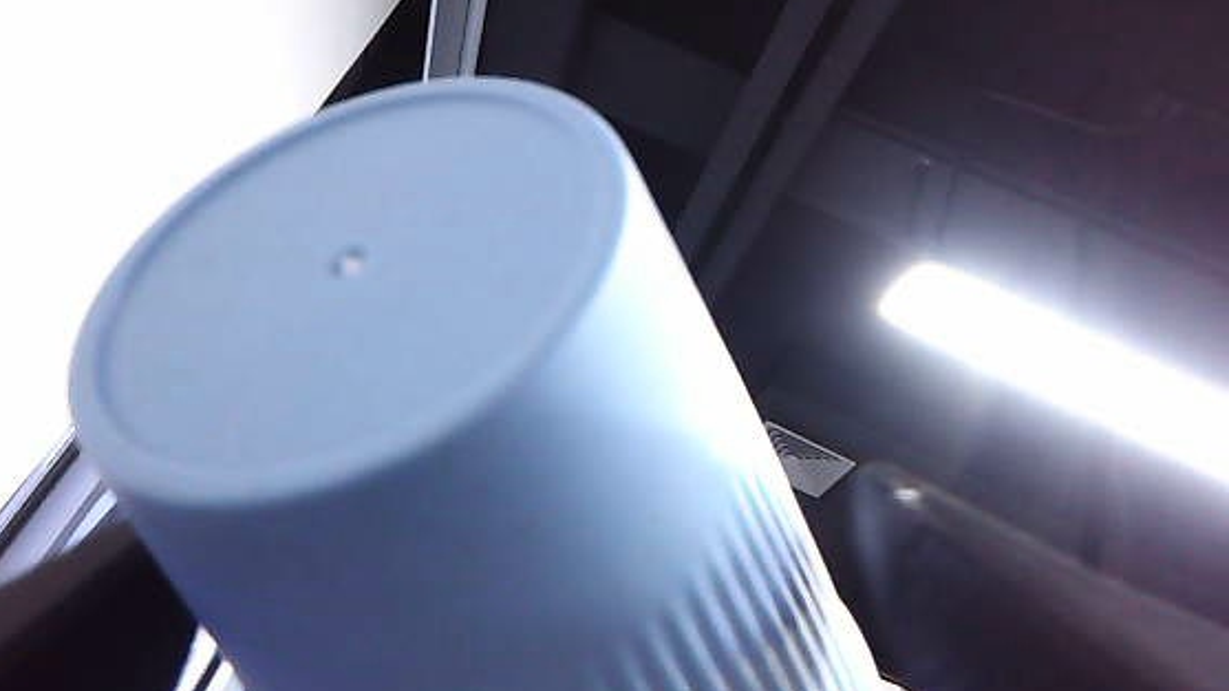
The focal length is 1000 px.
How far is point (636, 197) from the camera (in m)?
0.093
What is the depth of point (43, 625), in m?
0.090
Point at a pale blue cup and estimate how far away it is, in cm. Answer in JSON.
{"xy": [460, 500], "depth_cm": 8.1}
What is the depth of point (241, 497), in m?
0.079
